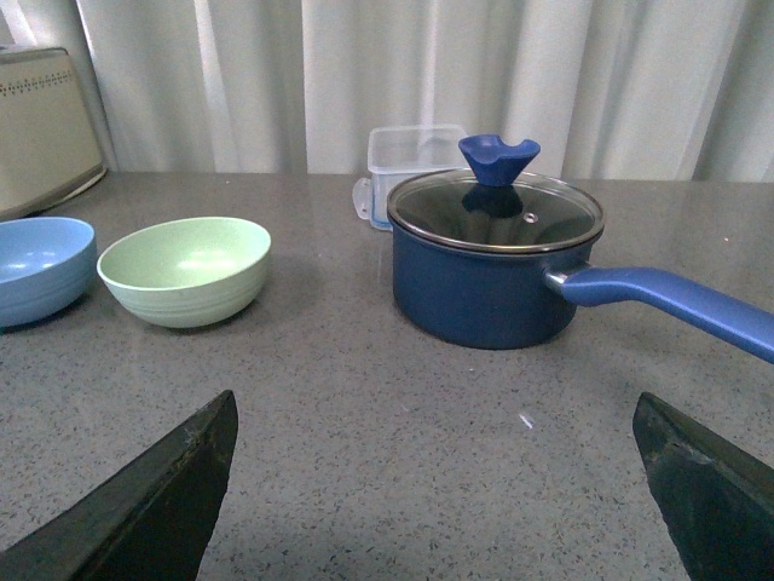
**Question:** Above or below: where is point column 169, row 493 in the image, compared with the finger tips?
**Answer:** Below.

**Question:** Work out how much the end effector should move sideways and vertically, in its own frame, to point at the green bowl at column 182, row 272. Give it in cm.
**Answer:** Left by 19.2 cm; down by 12.7 cm.

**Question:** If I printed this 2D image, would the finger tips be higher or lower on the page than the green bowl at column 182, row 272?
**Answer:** Lower.

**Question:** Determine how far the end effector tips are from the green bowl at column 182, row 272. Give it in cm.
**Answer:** 38.2 cm.

